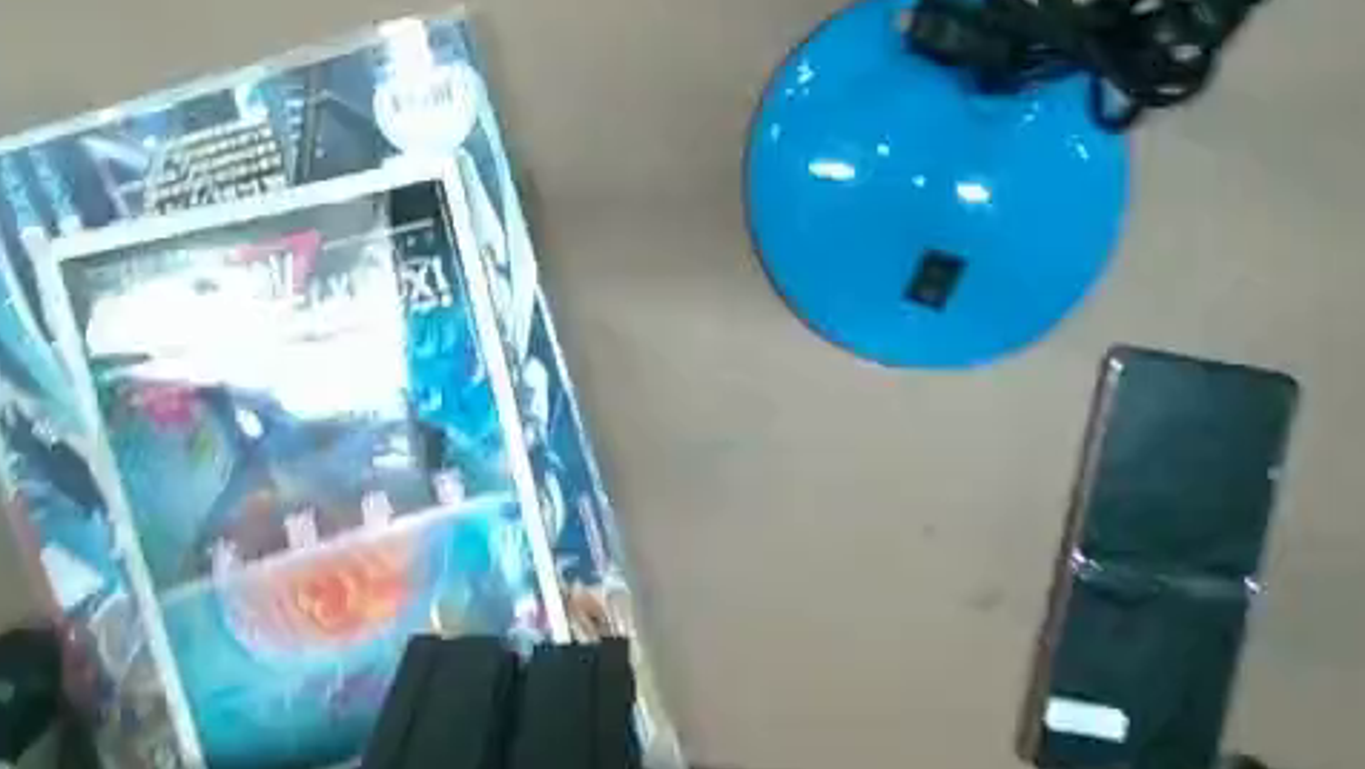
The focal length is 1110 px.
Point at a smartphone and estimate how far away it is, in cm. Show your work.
Location: (1157, 583)
Opposite edges: (1062, 549), (1258, 593)
Size in the image = sqrt((1258 - 1062)**2 + (593 - 549)**2) = 201 px
Actual size ~ 7.9 cm
Distance = focal length * actual size / size in the image = 1110 * 7.9 / 201 = 43.6 cm
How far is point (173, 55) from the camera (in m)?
0.396
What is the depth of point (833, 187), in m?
0.398
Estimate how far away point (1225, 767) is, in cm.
43.8
